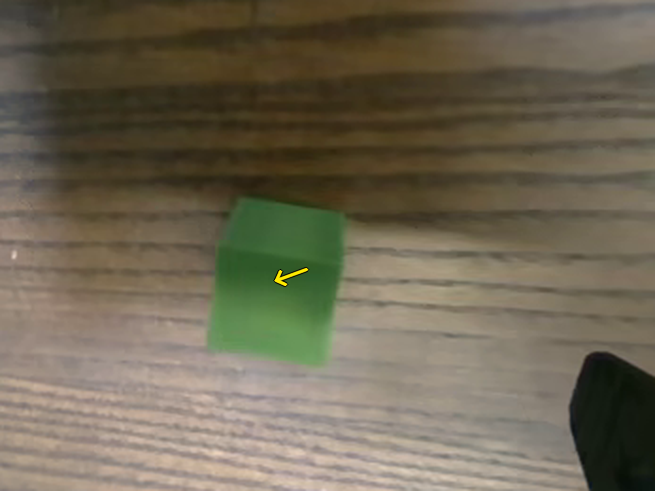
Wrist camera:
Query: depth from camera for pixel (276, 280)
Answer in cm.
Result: About 12.0 cm
